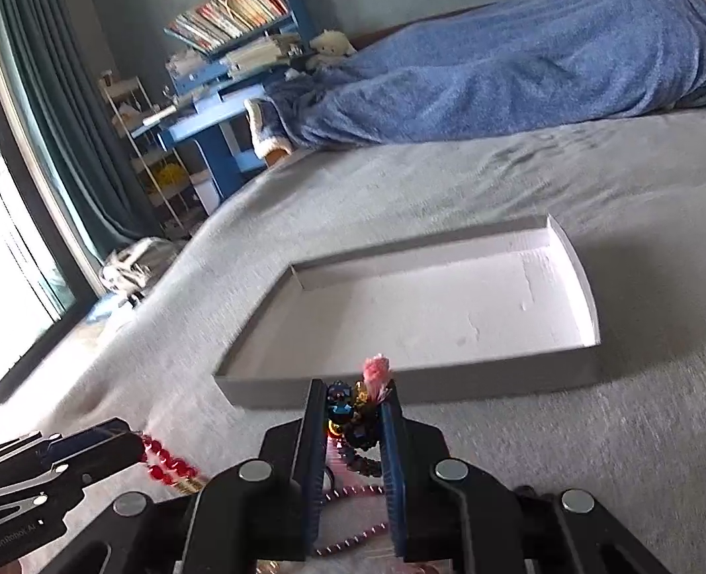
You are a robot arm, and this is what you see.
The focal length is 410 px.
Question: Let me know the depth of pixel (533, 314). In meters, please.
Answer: roughly 0.305 m

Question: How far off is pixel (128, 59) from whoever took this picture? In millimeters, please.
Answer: roughly 1881 mm

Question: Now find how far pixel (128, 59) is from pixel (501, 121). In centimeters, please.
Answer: roughly 219.4 cm

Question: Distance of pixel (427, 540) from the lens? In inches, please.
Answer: roughly 2.5 in

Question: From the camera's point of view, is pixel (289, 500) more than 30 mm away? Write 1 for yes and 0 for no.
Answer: 1

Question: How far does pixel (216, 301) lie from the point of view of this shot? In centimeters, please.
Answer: roughly 53.2 cm

